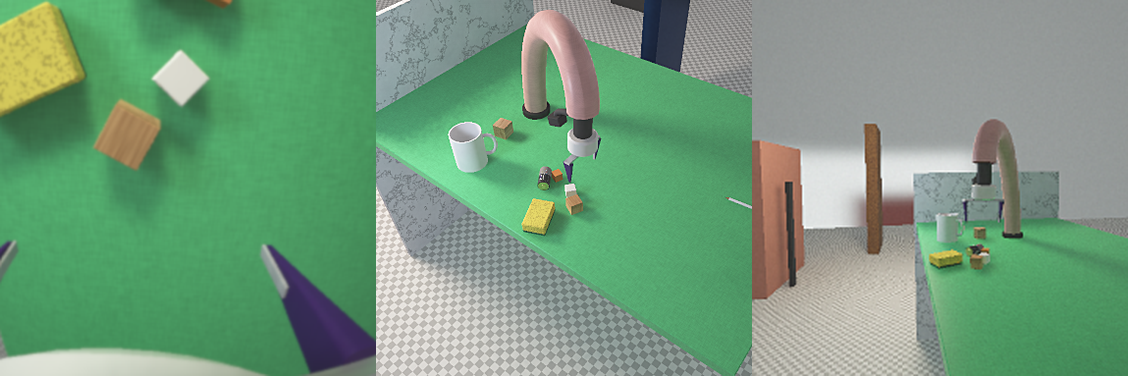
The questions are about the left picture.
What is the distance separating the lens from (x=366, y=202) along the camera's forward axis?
0.286m

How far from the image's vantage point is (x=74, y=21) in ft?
0.671

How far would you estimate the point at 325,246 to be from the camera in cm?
29.9

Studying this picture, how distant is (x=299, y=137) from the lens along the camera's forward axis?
10.02 inches

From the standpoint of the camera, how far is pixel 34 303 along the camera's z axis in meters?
0.297

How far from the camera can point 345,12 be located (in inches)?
8.62

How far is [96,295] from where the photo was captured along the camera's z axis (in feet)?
0.972

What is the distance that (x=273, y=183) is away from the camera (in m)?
0.267
